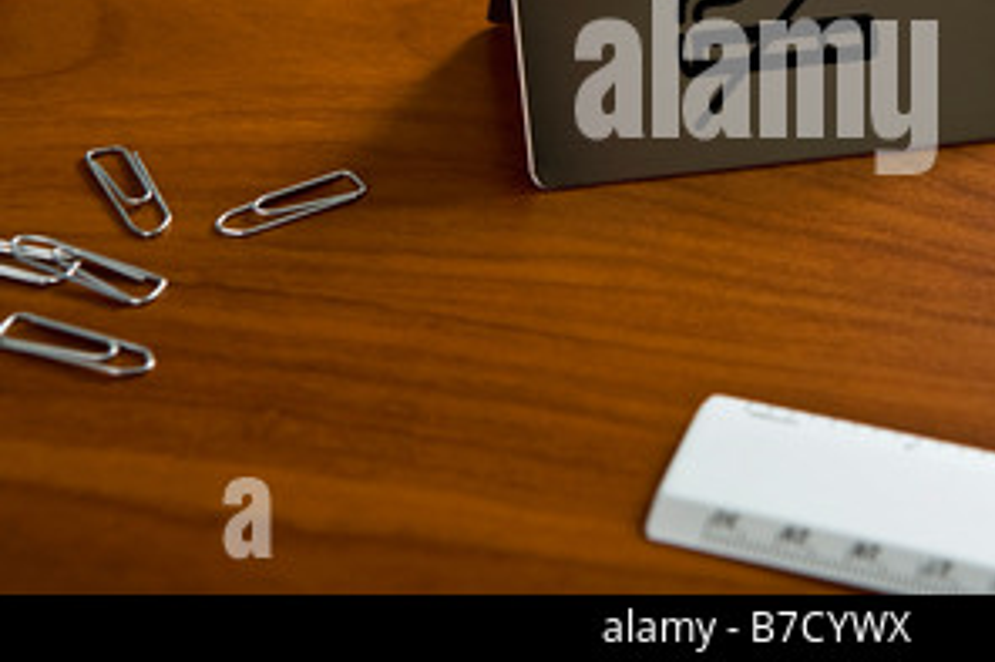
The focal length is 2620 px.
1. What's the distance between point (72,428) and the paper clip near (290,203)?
About 4.7 centimeters.
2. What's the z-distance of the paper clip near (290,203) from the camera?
About 37.4 centimeters.
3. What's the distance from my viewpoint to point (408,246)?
About 36.8 centimeters.
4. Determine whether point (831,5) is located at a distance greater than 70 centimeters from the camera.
No.
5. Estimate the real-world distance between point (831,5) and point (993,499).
About 8.0 centimeters.
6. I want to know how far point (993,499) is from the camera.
About 33.5 centimeters.
